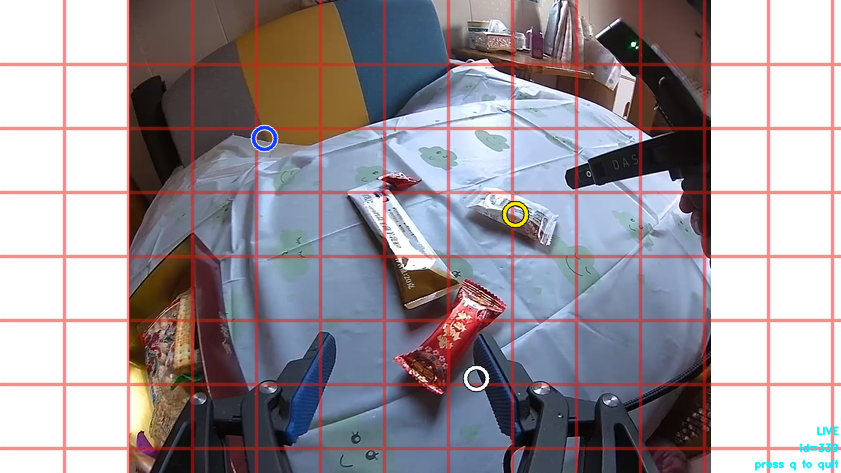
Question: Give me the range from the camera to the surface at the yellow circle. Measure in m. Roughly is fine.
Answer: Approx. 0.23 meters

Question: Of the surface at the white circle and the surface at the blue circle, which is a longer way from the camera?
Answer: The surface at the blue circle

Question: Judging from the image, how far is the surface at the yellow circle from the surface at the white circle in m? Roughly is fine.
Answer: Approx. 0.15 meters

